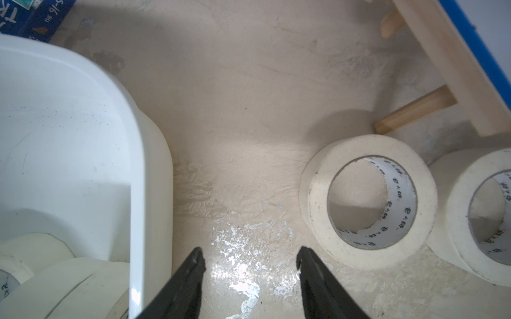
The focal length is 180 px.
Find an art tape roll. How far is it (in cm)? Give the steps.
Location: (375, 247)
Edge pixels: (315, 236), (424, 163)
Size in the image = sqrt((424 - 315)**2 + (236 - 163)**2) = 131 px
Actual size ~ 11.6 cm
Distance from the camera = focal length * actual size / size in the image = 180 * 11.6 / 131 = 15.9 cm
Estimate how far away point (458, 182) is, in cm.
16.0
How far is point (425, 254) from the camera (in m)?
0.197
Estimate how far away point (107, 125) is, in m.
0.205
